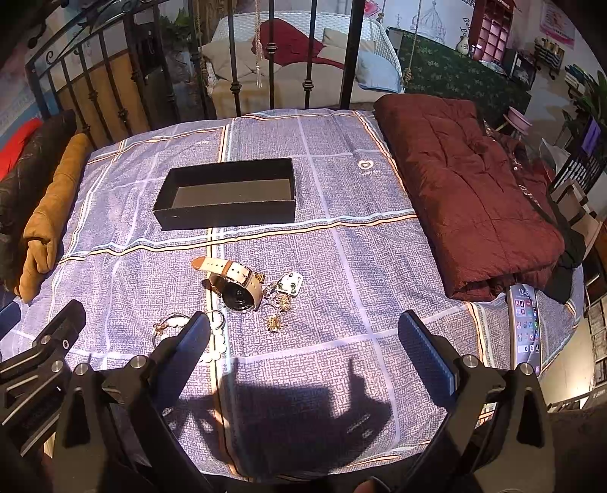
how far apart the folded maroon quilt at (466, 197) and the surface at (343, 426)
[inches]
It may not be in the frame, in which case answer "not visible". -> The distance is about 12.4 inches.
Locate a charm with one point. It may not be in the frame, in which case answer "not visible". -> (282, 300)
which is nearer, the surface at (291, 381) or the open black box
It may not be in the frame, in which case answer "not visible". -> The surface at (291, 381).
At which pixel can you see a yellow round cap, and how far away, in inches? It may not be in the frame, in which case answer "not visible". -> not visible
